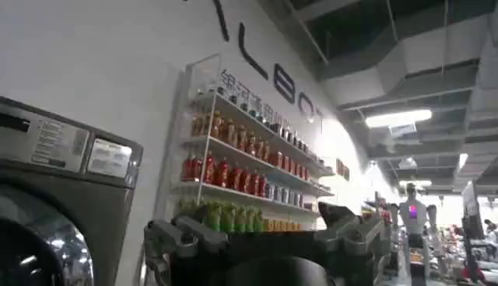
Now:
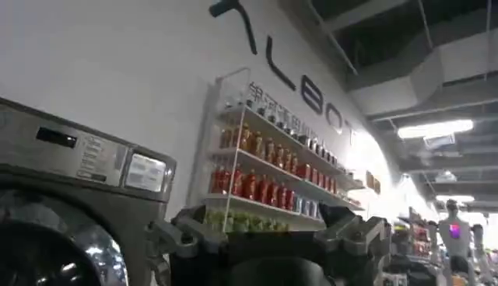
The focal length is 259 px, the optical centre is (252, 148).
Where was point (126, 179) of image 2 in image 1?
[88, 165]
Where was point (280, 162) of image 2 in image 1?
[252, 150]
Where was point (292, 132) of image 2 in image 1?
[264, 120]
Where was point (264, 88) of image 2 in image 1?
[236, 76]
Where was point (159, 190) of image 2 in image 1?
[124, 175]
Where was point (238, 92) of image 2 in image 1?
[210, 79]
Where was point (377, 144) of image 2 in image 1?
[347, 133]
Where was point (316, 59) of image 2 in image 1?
[288, 48]
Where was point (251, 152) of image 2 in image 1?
[223, 140]
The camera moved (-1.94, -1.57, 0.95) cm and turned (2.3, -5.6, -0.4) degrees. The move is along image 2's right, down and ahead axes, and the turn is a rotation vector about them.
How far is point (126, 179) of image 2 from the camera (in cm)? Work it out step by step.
Match in image 1: (88, 165)
Lens distortion: small
Corrected for the turn = (88, 165) rotated by (-2.3, 5.6, 0.4) degrees = (121, 173)
Parallax in y = 173 - 179 = -6 px, too small to triangulate
Depth by eye ~ 66.5 cm
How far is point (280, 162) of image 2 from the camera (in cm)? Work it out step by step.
Match in image 1: (252, 150)
Lens distortion: small
Corrected for the turn = (252, 150) rotated by (-2.3, 5.6, 0.4) degrees = (277, 161)
Parallax in x = 277 - 280 = -3 px, too small to triangulate
Depth by eye ~ 227.5 cm
